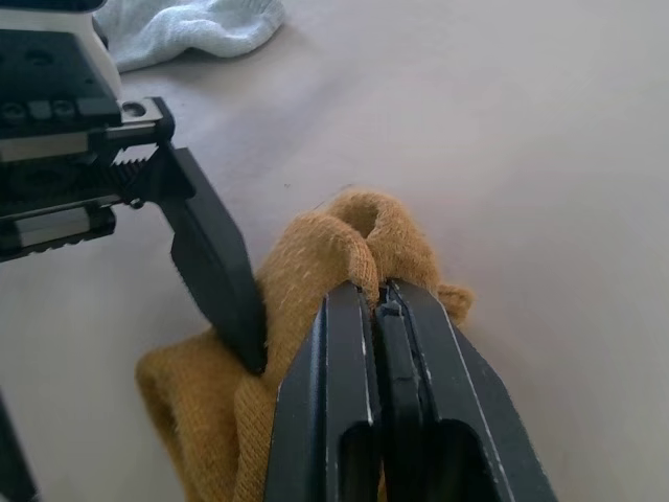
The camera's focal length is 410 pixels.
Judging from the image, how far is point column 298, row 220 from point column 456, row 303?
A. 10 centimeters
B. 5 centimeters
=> B. 5 centimeters
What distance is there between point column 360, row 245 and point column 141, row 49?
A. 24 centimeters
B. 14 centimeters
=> A. 24 centimeters
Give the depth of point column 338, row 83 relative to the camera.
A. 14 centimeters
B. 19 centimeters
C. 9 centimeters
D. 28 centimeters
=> B. 19 centimeters
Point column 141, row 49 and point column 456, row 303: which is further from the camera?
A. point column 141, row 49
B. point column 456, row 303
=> A. point column 141, row 49
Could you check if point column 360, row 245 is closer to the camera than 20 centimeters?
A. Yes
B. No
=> A. Yes
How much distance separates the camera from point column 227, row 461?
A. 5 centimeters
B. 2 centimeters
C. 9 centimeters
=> C. 9 centimeters
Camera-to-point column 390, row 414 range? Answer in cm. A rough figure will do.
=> 6 centimeters
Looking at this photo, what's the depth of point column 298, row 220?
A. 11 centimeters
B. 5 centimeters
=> A. 11 centimeters
